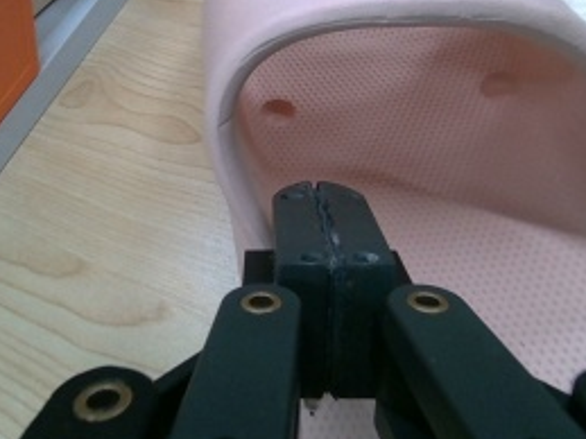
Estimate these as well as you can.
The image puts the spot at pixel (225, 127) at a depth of 9.3 cm.
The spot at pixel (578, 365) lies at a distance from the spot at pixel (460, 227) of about 4.7 cm.
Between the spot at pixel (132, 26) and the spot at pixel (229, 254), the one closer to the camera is the spot at pixel (229, 254).
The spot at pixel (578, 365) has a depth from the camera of 10.8 cm.
